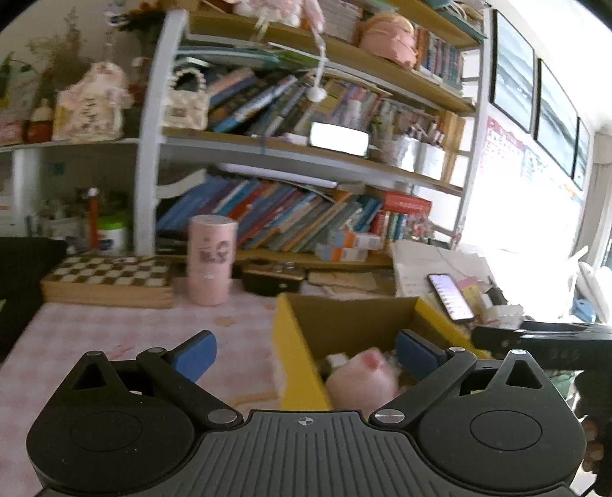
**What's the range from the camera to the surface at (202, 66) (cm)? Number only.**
49.7

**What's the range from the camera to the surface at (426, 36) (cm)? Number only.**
67.4

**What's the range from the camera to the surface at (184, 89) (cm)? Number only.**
51.1

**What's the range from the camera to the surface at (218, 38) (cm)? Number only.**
53.3

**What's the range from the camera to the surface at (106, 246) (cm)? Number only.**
57.5

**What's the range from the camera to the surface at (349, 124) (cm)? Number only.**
68.9

